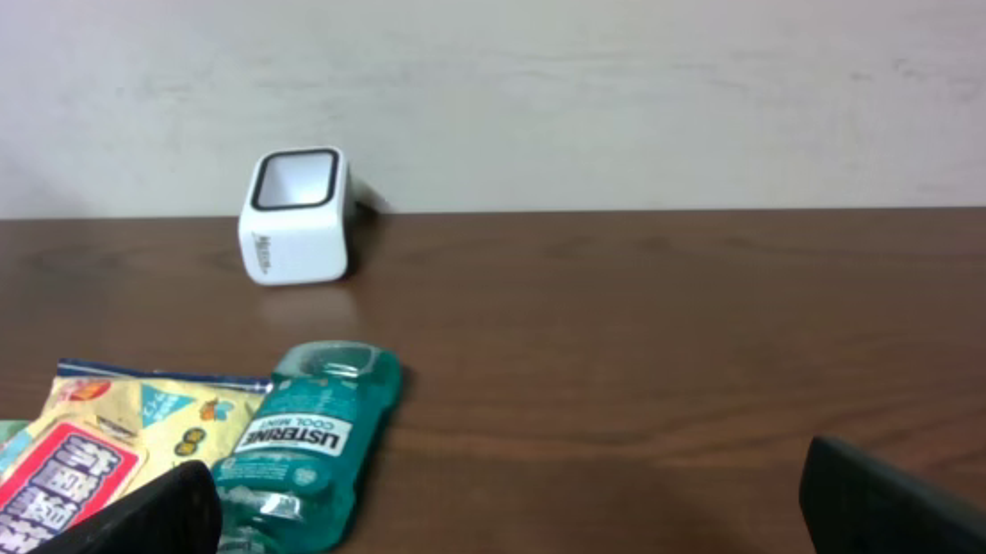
With 290 mm more along my pointing direction, would I still be short of the snack bag at (120, 428)? Reply YES or NO.

NO

How far does the snack bag at (120, 428) sit to either side of the jaws?

left: 198 mm

